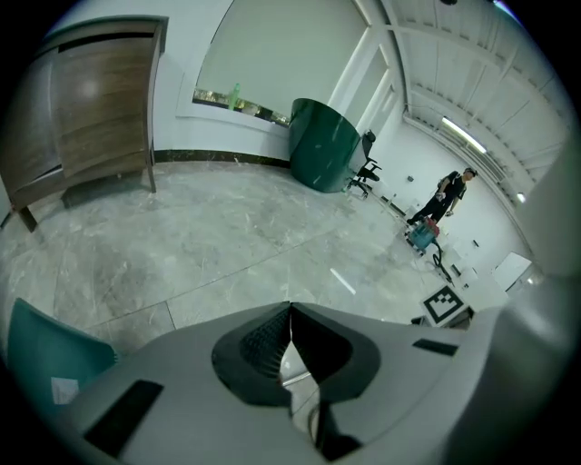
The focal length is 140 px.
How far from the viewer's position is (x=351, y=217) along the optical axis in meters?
1.22

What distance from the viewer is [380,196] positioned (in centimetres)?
359.0

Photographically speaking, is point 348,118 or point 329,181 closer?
point 329,181

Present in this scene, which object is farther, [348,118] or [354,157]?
[348,118]

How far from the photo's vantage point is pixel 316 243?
69.6cm

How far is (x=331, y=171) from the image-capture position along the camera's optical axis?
3.904 ft

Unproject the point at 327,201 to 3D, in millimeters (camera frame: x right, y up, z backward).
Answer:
(369, 337, -1274)

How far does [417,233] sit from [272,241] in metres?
2.00

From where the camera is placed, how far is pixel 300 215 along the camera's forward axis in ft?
2.79

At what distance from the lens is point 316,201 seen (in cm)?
115.3

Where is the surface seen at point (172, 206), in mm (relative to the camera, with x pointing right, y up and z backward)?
(-519, 131, -494)

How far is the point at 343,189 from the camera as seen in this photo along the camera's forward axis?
187.2 cm

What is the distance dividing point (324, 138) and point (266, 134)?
1.865 ft

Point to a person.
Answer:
[445,194]

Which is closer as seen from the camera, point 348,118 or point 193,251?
point 193,251

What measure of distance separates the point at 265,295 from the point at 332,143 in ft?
3.90

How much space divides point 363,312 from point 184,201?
3.073ft

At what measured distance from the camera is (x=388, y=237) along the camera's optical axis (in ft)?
4.34

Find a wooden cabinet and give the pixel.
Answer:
(99,108)
